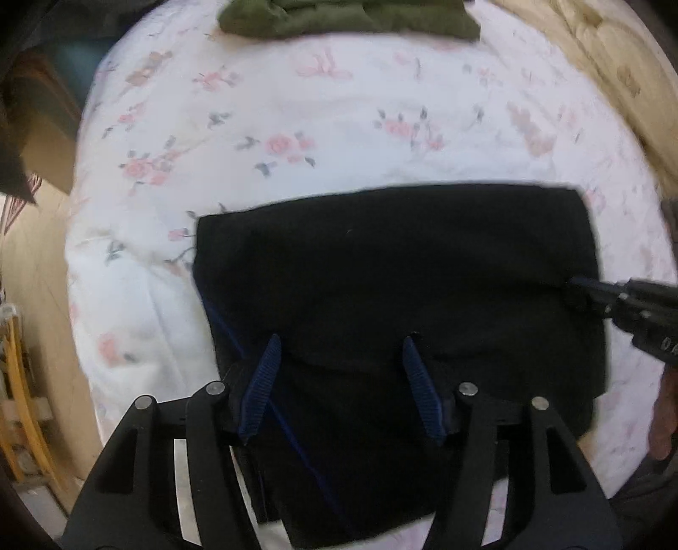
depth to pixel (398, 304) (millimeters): 123
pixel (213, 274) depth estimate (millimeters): 118
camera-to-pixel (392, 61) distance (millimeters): 188
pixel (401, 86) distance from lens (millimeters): 178
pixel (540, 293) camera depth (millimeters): 129
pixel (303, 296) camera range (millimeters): 120
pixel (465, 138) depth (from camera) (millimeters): 169
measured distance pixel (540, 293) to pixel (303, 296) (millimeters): 143
